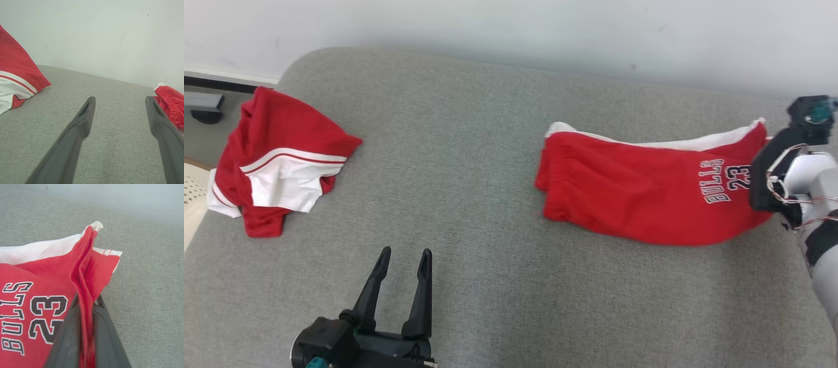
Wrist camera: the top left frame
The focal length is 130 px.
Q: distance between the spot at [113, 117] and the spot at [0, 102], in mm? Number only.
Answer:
217
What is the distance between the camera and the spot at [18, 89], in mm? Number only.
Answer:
281
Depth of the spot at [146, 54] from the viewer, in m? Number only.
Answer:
0.541
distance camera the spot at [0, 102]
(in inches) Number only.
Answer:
10.4
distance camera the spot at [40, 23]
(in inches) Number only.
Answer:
23.1
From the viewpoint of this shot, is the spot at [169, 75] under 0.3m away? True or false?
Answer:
False
